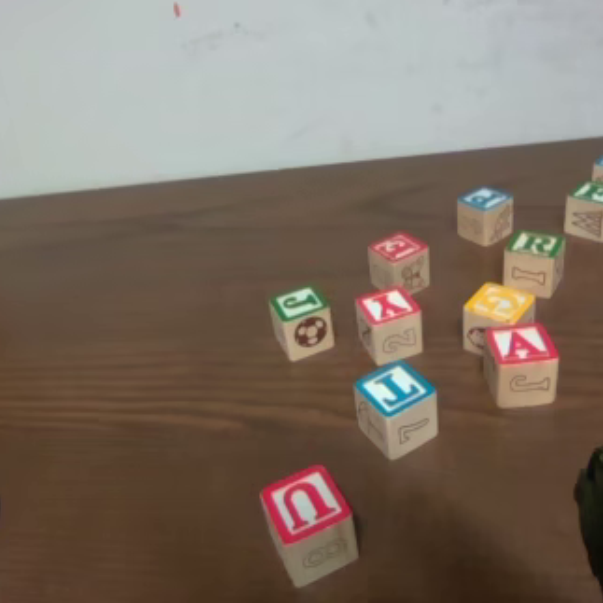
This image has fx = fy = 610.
* **fingertip offset to the block @ (305, 508) (cm):** 1.0 right / 12.4 down / 10.7 forward
